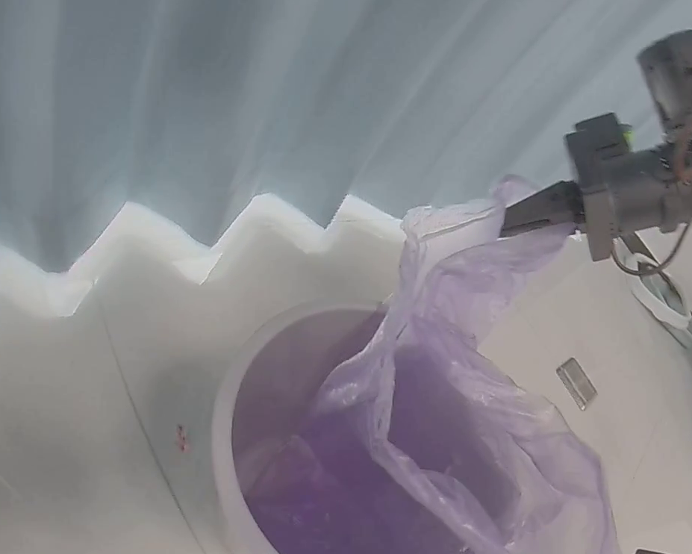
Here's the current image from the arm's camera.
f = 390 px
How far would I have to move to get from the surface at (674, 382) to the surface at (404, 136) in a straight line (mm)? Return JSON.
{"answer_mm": 1303}
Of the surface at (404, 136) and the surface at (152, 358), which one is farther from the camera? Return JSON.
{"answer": "surface at (404, 136)"}
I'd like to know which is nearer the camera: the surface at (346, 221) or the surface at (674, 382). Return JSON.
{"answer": "surface at (346, 221)"}
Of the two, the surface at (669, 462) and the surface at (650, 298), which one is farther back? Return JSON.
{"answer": "surface at (650, 298)"}
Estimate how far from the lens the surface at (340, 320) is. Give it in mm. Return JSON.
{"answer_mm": 302}
